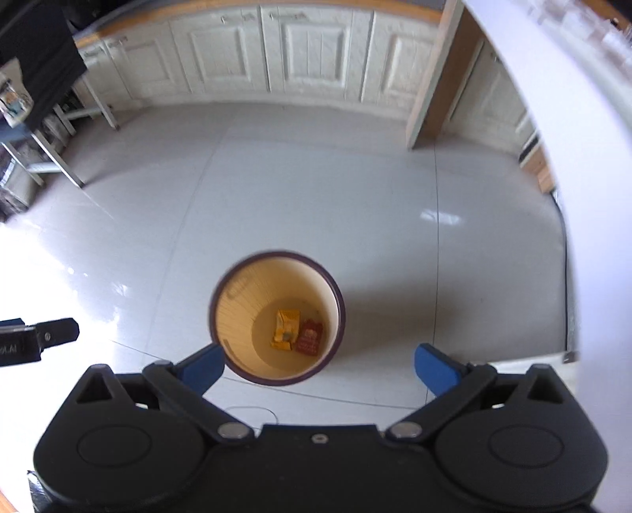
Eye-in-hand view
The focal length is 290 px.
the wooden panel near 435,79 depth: 25.3 in.
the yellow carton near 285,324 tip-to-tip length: 3.9 in.
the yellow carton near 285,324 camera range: 27.8 in.
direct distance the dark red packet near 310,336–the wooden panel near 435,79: 30.4 in.
